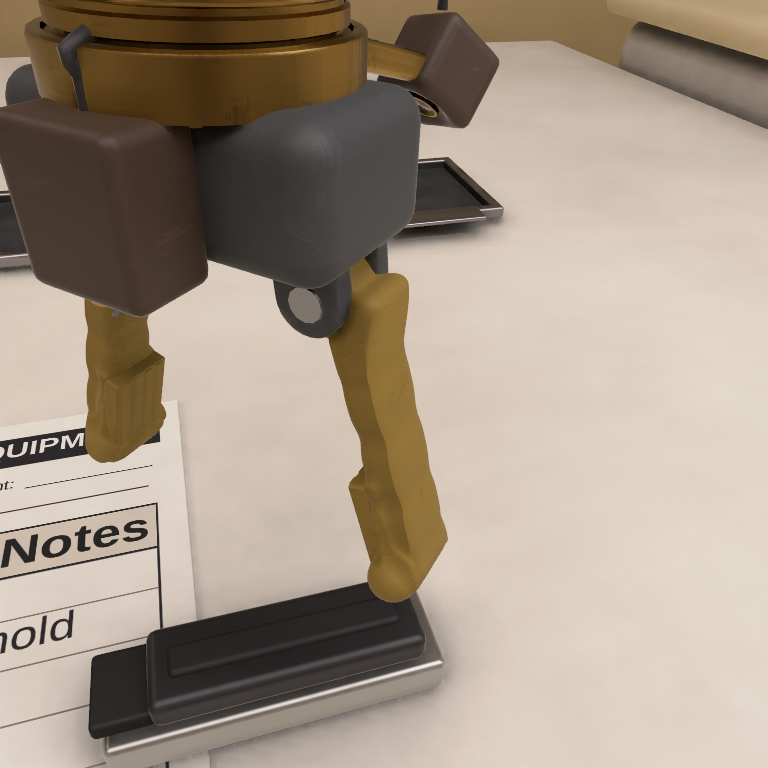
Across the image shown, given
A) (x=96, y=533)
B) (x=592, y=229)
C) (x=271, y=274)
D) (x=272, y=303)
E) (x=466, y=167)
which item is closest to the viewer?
(x=271, y=274)

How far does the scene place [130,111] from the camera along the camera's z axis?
0.12 meters

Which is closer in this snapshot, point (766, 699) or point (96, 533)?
point (766, 699)

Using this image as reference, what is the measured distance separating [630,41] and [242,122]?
1314 mm

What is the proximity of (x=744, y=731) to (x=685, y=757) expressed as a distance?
0.03 meters

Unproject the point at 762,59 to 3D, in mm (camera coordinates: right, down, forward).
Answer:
(551, -472, 967)

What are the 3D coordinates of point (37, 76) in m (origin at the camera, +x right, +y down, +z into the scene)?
(-0.068, -0.060, 0.130)

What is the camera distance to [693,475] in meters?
0.38

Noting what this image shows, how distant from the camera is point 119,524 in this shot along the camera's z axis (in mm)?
337

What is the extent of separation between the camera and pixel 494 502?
358mm

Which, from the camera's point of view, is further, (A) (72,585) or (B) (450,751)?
(A) (72,585)

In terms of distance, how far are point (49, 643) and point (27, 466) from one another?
119 mm

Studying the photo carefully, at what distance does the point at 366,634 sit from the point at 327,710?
3.3cm

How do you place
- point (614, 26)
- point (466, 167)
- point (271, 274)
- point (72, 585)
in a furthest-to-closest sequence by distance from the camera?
point (614, 26), point (466, 167), point (72, 585), point (271, 274)

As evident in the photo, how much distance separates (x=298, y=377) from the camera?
0.44m

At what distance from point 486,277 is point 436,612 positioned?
1.075ft

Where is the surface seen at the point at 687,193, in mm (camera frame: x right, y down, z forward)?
(331, -208, 725)

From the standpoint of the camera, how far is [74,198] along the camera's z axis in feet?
0.40

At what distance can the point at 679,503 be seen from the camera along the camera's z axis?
0.36m

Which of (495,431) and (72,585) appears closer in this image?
(72,585)

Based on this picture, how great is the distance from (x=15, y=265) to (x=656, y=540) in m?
0.52

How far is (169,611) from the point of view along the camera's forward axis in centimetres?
29.8

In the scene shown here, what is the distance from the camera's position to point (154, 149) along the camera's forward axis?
0.392 feet
